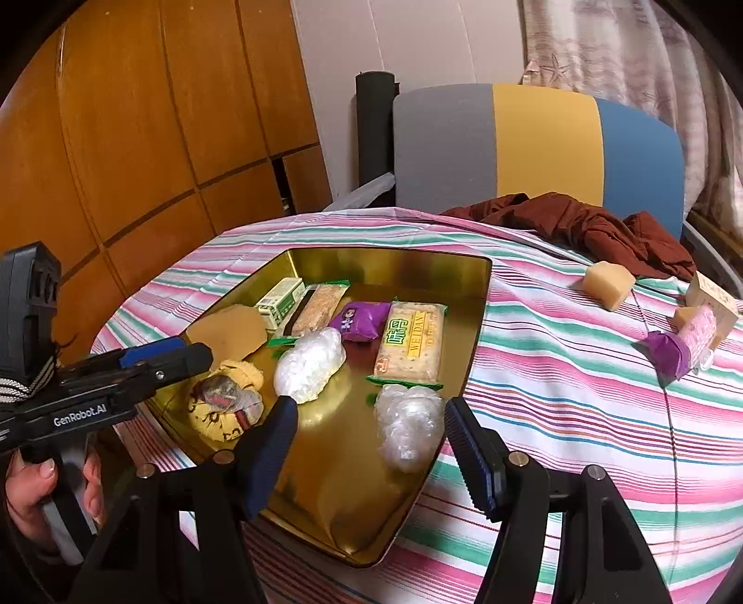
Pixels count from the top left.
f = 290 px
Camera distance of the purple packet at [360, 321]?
It's roughly 26cm from the lens.
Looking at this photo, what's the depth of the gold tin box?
The depth is 17cm.
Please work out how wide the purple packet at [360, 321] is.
Something like 5cm.
